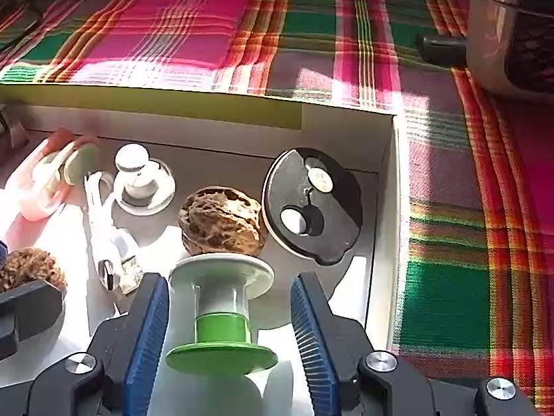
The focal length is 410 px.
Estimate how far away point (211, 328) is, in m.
0.11
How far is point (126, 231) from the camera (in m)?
0.16
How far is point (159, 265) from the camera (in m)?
0.16
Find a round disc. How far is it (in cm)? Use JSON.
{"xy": [204, 359], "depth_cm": 10.8}
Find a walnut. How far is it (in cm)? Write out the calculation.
Location: (219, 218)
Endpoints: (178, 219), (262, 221)
Size in the image = sqrt((262 - 178)**2 + (221 - 219)**2) = 84 px
Actual size ~ 3.0 cm
Distance = focal length * actual size / size in the image = 410 * 3.0 / 84 = 14.6 cm
